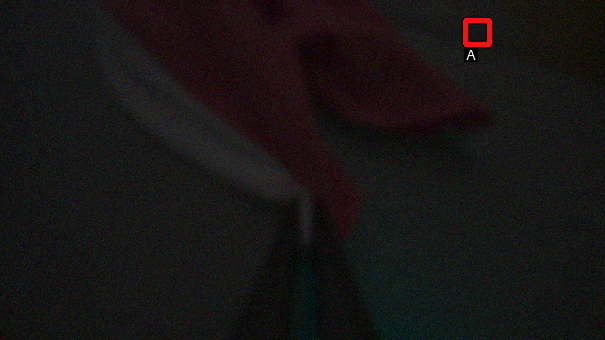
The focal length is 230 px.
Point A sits 403mm from the camera.
